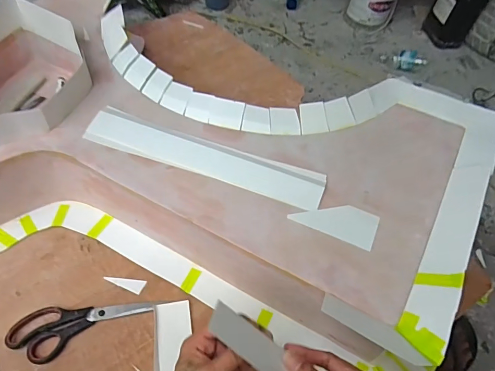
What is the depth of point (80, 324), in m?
0.526
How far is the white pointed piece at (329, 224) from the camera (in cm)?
49.8
